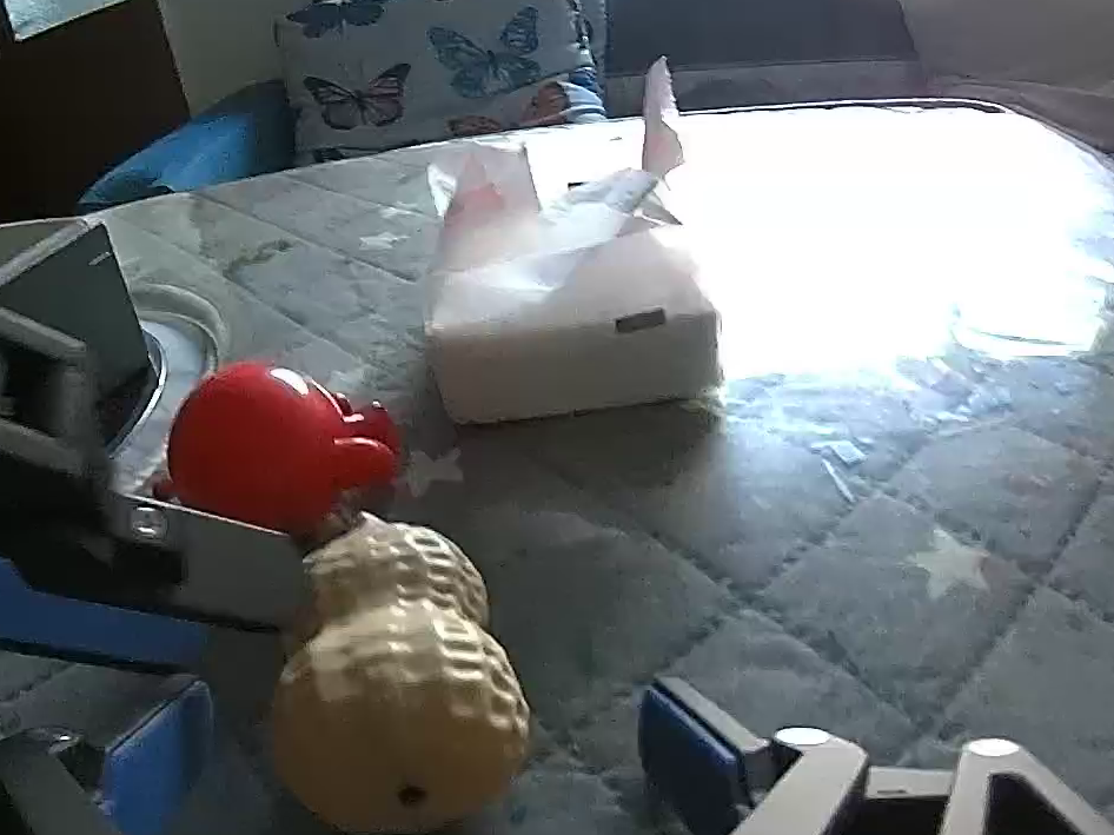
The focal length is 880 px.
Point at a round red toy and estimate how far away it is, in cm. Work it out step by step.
Location: (264, 446)
Edges: (174, 421), (393, 479)
Apparent size = √((393 - 174)² + (479 - 421)²) = 227 px
Physical size ≈ 5.9 cm
Distance from the camera = focal length × physical size / apparent size = 880 × 5.9 / 227 = 22.9 cm
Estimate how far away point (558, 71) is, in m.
1.451
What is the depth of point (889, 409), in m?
0.231
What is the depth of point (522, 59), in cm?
145.4
